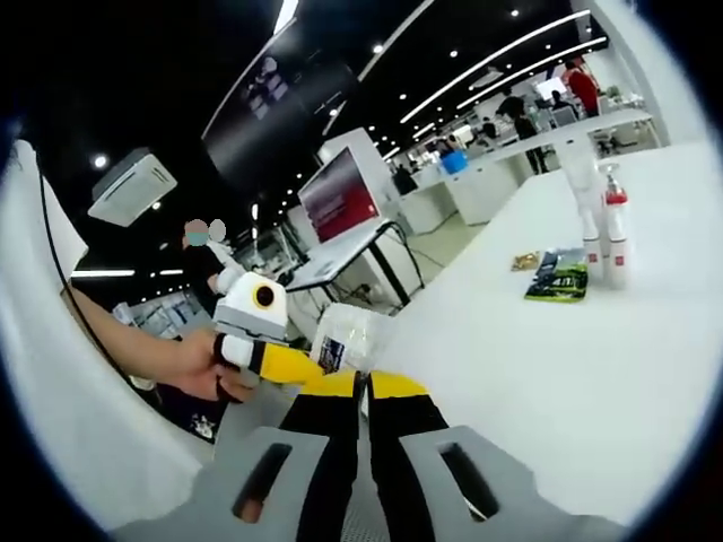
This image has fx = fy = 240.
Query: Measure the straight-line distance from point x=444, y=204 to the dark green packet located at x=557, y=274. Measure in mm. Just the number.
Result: 3658
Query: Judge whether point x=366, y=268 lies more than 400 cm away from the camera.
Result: nope
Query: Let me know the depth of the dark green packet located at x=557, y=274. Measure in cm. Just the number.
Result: 32.0
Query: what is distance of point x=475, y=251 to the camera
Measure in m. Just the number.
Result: 0.605
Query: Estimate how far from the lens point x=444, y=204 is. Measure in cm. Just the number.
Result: 368.6
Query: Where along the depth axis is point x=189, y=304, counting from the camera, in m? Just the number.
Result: 4.203
